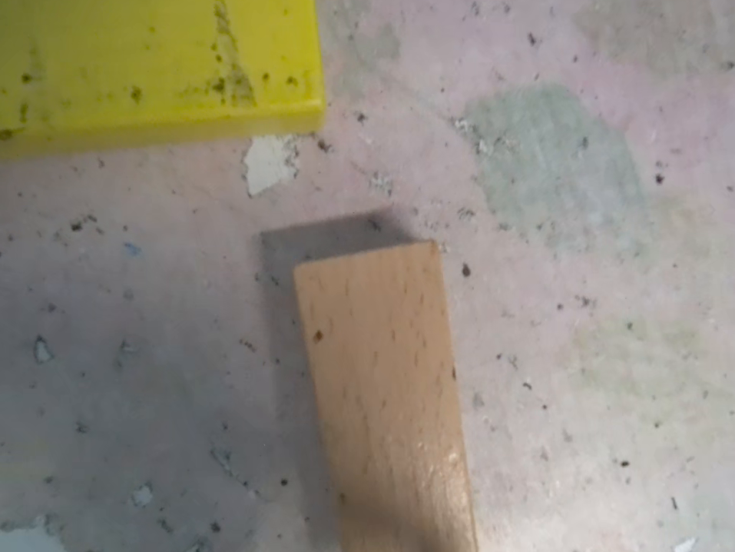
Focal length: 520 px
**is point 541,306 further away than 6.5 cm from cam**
Yes.

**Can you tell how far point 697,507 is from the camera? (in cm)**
12.3 cm.

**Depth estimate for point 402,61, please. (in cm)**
11.4 cm.

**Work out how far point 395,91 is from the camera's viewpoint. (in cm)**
11.4 cm.

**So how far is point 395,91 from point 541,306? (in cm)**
5.4 cm.

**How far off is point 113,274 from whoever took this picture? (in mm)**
107 mm.

